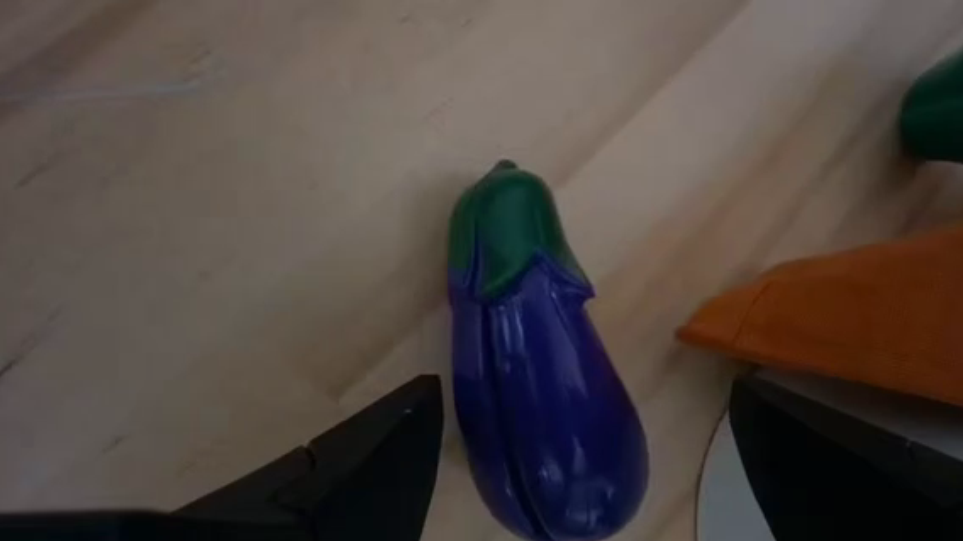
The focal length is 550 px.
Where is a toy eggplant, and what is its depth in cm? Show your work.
Location: (539, 389)
Edge pixels: (453, 385), (597, 334)
Size in the image = sqrt((597 - 453)^2 + (385 - 334)^2) = 153 px
Physical size: about 2.7 cm
Depth = focal length * physical size / size in the image = 550 * 2.7 / 153 = 9.7 cm
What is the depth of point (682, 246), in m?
0.14
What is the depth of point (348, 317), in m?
0.10
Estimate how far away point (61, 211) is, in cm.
8.0
